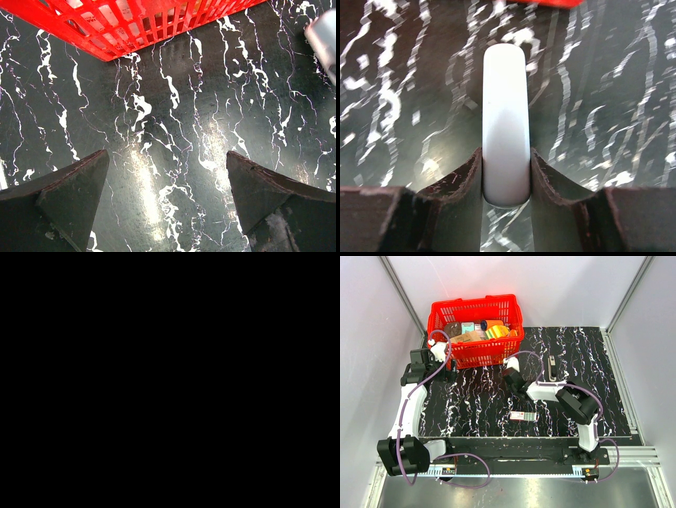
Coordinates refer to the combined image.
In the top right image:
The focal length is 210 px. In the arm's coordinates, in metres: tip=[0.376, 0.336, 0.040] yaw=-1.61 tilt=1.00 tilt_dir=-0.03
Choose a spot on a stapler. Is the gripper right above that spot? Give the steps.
Stapler: pixel (505, 99)
Spot straight below the gripper: (507, 155)
Gap right in the image: about 0.000 m
Gap up in the image: about 0.033 m
Image right, in the arm's axes = (cos(yaw), sin(yaw)) = (cos(-1.61), sin(-1.61)) = (-0.039, -0.999)
Image up, in the arm's axes = (-sin(yaw), cos(yaw)) = (0.999, -0.039)
Move = gap right * image right + gap up * image up = 0.000 * (-0.039, -0.999) + 0.033 * (0.999, -0.039) = (0.033, -0.001) m
Goal = tip + move = (0.376, 0.336) + (0.033, -0.001) = (0.409, 0.335) m
Distance to move = sqrt(0.033^2 + (-0.001)^2) = 0.033 m
Lined up (within 0.02 m)? 0.033 >= 0.02, so no
